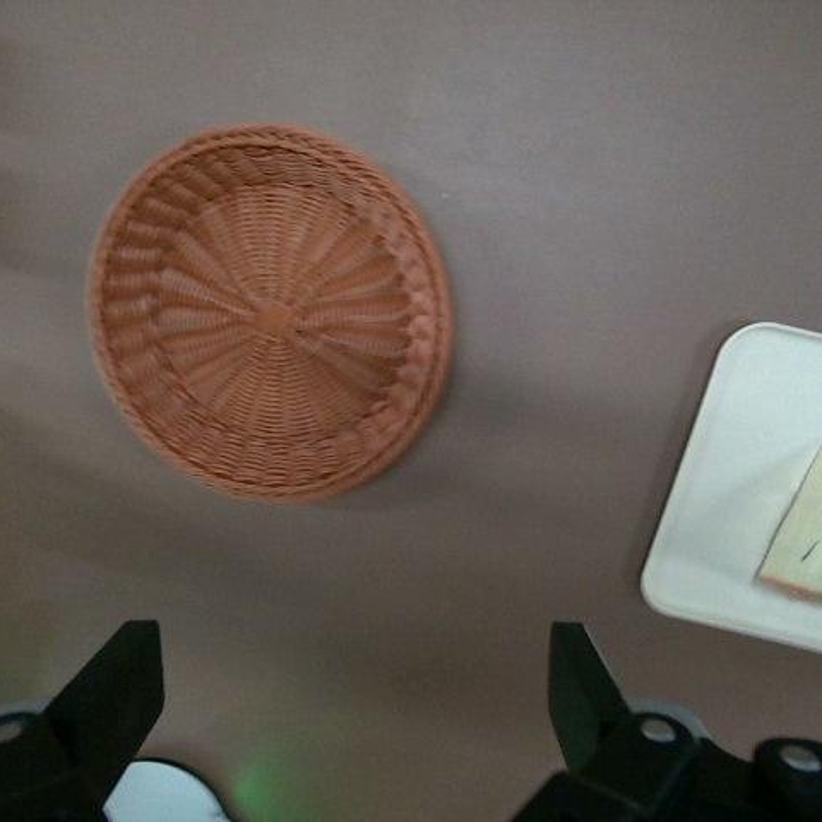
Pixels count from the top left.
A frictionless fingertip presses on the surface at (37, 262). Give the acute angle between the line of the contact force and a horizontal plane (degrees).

90°

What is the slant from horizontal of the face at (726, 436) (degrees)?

1°

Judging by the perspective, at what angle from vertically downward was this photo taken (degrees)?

15°

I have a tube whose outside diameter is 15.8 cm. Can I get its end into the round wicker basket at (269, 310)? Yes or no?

Yes

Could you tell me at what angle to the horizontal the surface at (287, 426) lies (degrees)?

10°

